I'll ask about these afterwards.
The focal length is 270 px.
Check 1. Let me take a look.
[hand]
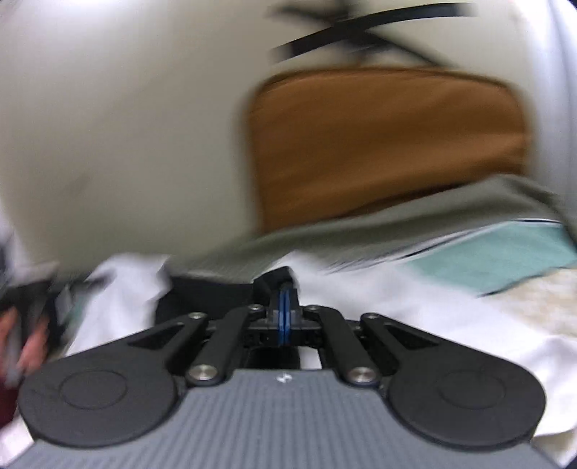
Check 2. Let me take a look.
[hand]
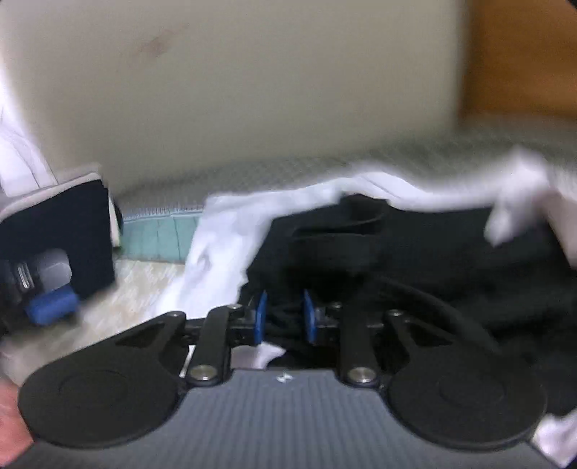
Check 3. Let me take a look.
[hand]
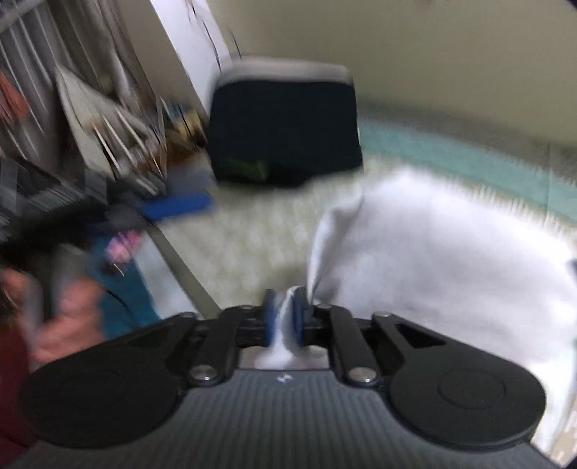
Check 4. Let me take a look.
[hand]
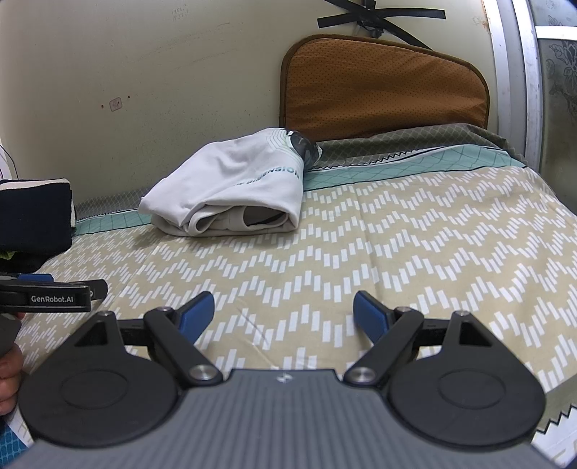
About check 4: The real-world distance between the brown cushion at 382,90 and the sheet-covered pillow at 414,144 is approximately 101 millimetres.
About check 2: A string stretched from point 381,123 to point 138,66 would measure 322 millimetres.
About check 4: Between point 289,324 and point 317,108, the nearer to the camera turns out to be point 289,324.
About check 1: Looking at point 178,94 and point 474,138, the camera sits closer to point 474,138.
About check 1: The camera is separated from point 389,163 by 258 millimetres.
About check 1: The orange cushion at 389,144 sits 249 millimetres from the camera.
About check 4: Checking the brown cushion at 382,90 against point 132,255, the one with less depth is point 132,255.
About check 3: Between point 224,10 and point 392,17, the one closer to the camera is point 392,17.
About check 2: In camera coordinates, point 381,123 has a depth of 254 millimetres.
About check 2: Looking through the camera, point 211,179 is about 352 millimetres away.
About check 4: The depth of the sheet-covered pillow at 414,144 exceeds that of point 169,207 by 79 millimetres.
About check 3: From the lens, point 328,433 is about 38 millimetres away.
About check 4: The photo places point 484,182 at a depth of 234 millimetres.
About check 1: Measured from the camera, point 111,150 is 348 millimetres away.
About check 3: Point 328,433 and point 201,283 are 274 millimetres apart.
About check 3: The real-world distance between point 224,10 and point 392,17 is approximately 423 millimetres.
